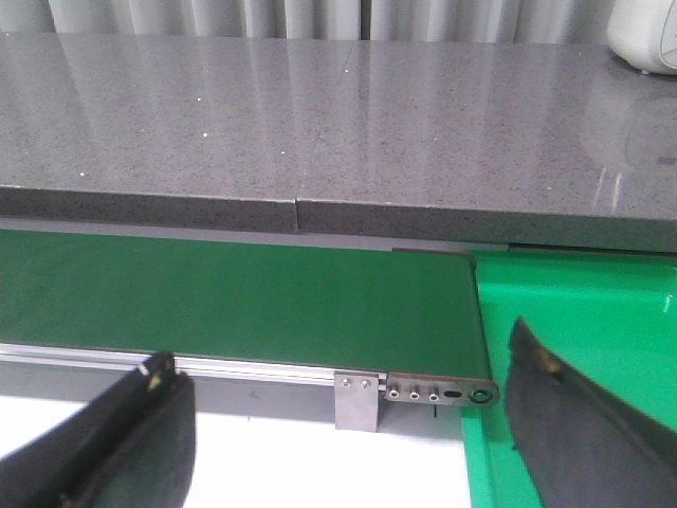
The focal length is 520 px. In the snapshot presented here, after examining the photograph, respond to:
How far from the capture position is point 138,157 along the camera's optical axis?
2.051ft

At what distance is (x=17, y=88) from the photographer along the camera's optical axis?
0.831 m

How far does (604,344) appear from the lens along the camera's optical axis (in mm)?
496

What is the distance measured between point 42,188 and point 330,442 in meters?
0.407

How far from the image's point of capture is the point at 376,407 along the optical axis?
0.405 metres

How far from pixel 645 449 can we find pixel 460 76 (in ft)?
2.846

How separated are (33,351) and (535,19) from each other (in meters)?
1.051

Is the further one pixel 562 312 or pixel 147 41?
pixel 147 41

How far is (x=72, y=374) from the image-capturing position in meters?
0.478

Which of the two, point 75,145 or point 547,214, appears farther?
point 75,145

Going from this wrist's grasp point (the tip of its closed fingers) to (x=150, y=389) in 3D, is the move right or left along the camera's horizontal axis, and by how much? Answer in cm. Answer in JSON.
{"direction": "left", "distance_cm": 3.6}

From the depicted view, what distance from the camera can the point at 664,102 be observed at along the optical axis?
75.9 cm

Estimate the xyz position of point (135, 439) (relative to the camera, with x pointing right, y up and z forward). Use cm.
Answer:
(-3.4, -3.3, 8.9)

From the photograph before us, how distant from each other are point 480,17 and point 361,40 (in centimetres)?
24.1

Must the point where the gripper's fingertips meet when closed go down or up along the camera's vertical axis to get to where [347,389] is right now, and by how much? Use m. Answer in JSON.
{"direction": "down", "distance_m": 0.081}

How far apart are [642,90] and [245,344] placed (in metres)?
0.732

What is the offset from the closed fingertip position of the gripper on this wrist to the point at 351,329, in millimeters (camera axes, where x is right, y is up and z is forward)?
(10, -39, 304)

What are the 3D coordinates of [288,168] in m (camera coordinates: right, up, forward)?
(-0.054, 0.084, 0.599)

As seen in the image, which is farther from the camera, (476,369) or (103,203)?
(103,203)

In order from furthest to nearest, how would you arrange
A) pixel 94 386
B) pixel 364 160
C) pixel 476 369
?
pixel 364 160 > pixel 94 386 > pixel 476 369

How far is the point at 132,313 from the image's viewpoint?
17.19 inches

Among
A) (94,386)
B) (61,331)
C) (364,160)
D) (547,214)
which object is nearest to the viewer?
(61,331)

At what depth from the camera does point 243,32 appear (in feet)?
3.637

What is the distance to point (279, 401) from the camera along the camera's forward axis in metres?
0.451

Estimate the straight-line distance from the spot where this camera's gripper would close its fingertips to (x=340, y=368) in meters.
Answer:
0.281

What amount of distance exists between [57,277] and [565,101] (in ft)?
2.290

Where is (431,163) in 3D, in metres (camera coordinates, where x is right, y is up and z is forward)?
(0.112, 0.091, 0.606)
